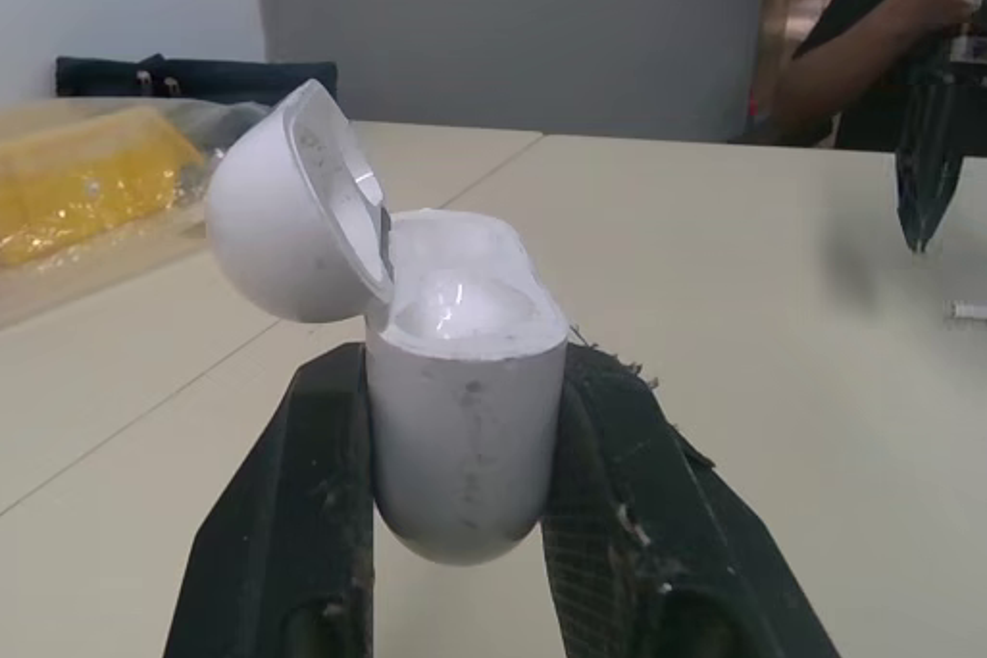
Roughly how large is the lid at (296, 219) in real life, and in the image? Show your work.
True size ≈ 2.1 cm
Endpoints: (254, 130), (344, 319)
Size in pixels = √((344 − 254)² + (319 − 130)²) = 209 px
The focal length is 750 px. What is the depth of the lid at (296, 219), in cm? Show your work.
Depth = focal length × true size ÷ size in pixels = 750 × 2.1 ÷ 209 = 7.5 cm
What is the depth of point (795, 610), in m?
0.060
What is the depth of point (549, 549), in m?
0.082
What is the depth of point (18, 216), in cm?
44.9
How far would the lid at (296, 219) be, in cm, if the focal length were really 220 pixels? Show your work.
Depth = focal length × true size ÷ size in pixels = 220 × 2.1 ÷ 209 = 2.2 cm
